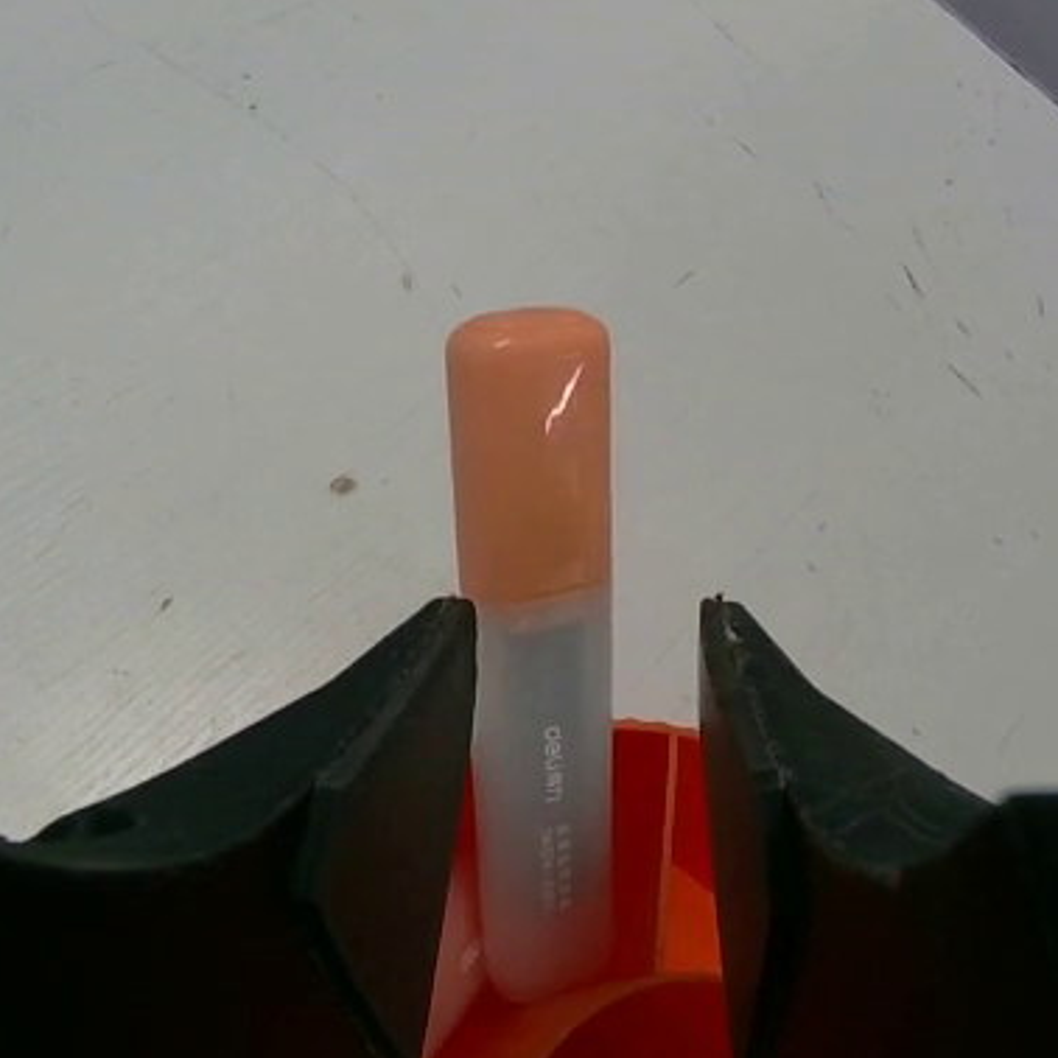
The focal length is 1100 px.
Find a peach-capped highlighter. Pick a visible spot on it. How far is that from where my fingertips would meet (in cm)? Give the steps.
Where the fingertips would meet: pixel (583, 624), depth ≈ 14.9 cm
Peach-capped highlighter: pixel (527, 370), depth ≈ 14.7 cm
Forward = object depth - fingertip depth = 14.7 - 14.9 = -0.2 cm
Right of the fingertips ≈ -0.7 cm
Down from the fingertips ≈ -3.4 cm
Straight-line distance = sqrt(forward^2 + right^2 + down^2) = sqrt((-0.2)^2 + (-0.7)^2 + (-3.4)^2) = 3.5 cm
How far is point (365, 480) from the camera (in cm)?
30.1
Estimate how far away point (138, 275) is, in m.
0.305
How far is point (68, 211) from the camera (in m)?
0.307
